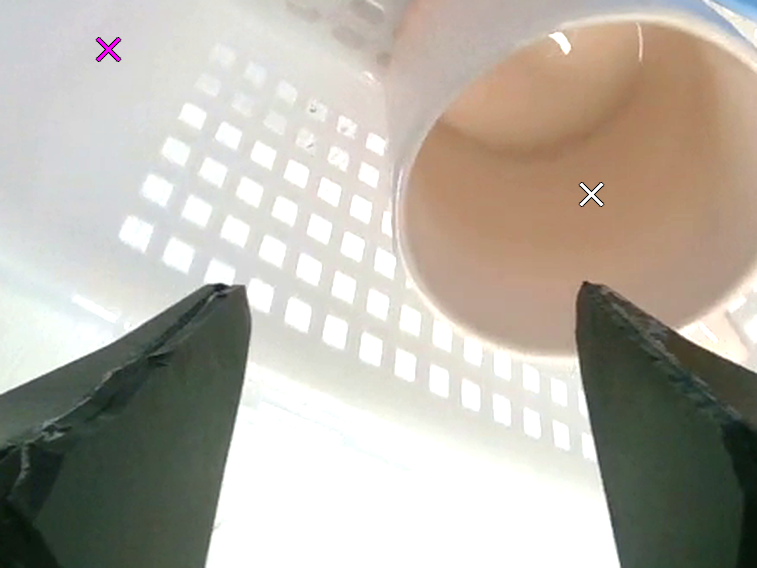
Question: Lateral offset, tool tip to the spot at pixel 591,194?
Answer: About 0.053 metres right, I think.

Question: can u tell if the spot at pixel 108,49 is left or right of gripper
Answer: Should be left.

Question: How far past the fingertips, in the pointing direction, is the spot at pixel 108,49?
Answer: Something like 0.062 metres.

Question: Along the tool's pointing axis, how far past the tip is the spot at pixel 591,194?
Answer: Approximately 0.068 metres.

